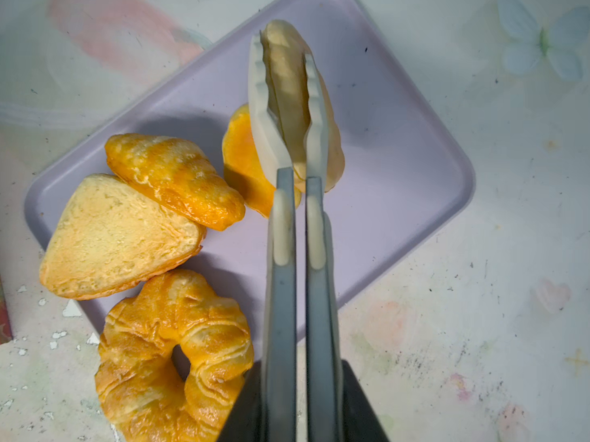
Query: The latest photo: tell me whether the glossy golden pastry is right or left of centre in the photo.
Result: Left
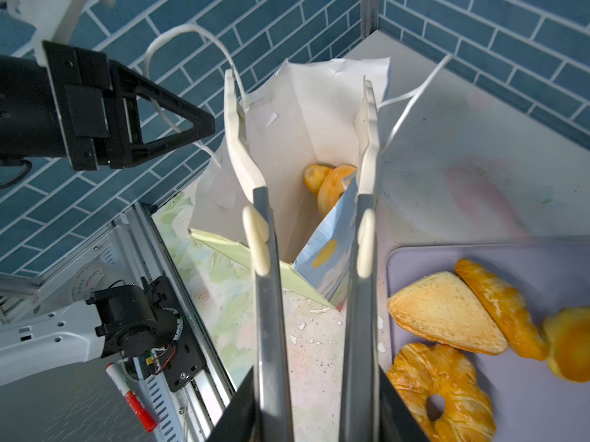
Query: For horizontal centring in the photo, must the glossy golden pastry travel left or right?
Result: Left
